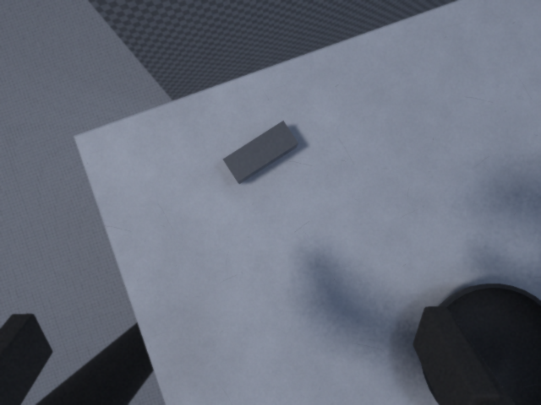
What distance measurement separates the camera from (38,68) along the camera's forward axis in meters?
0.963

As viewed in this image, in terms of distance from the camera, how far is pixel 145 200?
0.866 ft

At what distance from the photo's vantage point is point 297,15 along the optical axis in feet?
2.255

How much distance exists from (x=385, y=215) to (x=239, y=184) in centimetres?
11.7

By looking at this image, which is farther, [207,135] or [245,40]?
[245,40]

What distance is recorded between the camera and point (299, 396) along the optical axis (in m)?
0.259

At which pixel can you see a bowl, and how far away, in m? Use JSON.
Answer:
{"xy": [503, 335], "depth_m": 0.257}

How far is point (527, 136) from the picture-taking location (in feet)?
0.876

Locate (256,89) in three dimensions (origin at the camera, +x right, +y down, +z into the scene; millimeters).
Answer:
(-11, -90, 268)

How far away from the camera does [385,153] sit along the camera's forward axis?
266 mm

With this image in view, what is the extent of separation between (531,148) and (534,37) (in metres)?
0.090

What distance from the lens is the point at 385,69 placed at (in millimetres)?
269

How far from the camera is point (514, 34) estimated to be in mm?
270

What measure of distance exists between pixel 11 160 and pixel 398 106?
1.081 m

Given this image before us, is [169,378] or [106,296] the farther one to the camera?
[106,296]

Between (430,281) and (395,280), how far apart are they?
0.091 feet

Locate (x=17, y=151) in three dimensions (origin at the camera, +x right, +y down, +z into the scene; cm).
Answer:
(-71.7, -14.5, 95.4)

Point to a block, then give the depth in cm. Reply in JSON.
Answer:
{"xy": [260, 152], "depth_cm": 24.9}

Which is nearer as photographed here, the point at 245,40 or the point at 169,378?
the point at 169,378
